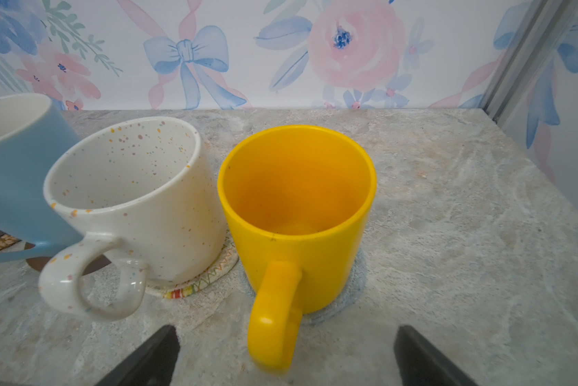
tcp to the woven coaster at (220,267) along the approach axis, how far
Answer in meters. Still 0.094 meters.
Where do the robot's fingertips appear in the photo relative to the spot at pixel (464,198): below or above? In the photo, the robot's fingertips are below the spot at pixel (464,198).
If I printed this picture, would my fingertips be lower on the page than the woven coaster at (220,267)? Yes.
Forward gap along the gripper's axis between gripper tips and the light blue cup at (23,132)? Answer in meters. About 0.089 meters.
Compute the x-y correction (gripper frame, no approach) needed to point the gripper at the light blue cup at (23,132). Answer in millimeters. Aligning the claw with the light blue cup at (23,132) in the end effector's frame takes 162 millimeters left and 61 millimeters up.
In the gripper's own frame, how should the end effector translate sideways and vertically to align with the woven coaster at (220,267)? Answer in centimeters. The in-plane displacement from the gripper axis to the woven coaster at (220,267) amounts to 5.4 centimeters left and 4.5 centimeters down.
